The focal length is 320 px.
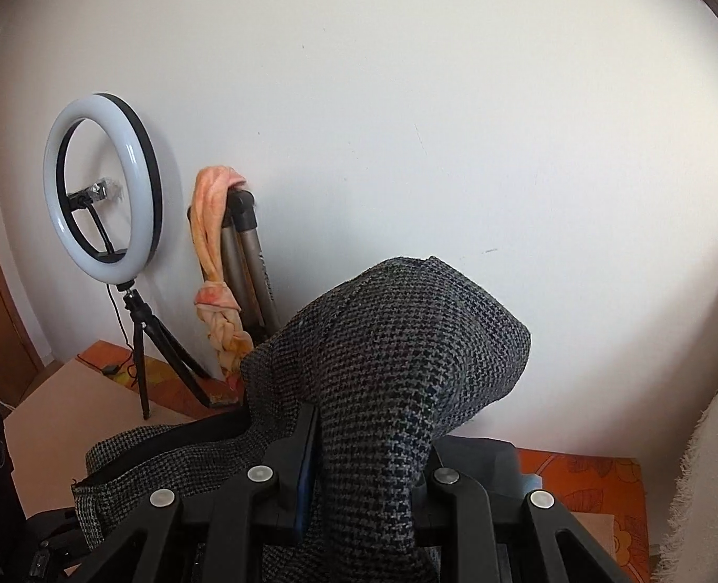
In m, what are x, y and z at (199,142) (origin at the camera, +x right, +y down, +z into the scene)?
(-0.172, -0.170, 0.300)

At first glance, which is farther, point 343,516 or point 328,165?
point 328,165

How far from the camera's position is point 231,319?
27.7 centimetres

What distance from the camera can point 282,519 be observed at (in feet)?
0.191

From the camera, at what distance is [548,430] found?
0.295m

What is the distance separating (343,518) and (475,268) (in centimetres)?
23.2

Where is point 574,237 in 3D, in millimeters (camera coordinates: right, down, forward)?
(173, -48, 216)

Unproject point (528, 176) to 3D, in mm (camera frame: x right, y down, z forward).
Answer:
(129, -91, 213)

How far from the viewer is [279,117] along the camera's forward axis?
10.31 inches

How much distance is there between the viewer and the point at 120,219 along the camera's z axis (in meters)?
0.403

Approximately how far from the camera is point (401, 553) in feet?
0.183

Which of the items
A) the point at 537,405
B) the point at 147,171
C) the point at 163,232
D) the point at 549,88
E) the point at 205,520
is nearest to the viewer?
the point at 205,520

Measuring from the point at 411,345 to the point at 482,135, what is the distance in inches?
7.86

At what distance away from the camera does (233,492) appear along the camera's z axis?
0.201 ft

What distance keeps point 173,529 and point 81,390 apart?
67.4cm

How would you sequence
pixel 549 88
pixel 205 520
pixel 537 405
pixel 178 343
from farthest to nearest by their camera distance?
pixel 178 343 → pixel 537 405 → pixel 549 88 → pixel 205 520

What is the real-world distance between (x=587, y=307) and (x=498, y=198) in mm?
123

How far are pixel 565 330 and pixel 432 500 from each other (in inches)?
9.73

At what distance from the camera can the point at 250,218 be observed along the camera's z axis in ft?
0.940

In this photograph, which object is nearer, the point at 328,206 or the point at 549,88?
the point at 549,88

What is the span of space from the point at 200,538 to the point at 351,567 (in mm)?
38

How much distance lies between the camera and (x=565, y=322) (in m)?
0.245

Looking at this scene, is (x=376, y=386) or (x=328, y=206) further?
(x=328, y=206)
